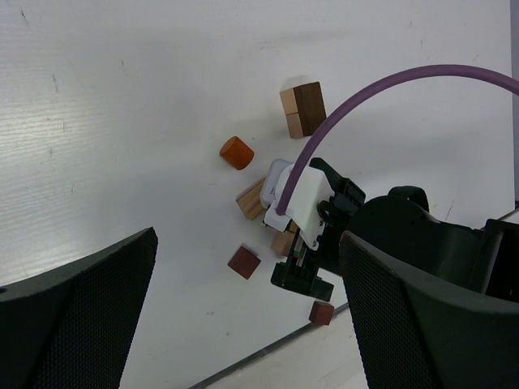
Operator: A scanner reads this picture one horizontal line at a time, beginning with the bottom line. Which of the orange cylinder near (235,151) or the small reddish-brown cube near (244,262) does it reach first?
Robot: The small reddish-brown cube
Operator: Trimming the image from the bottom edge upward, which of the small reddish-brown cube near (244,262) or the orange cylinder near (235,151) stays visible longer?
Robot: The orange cylinder
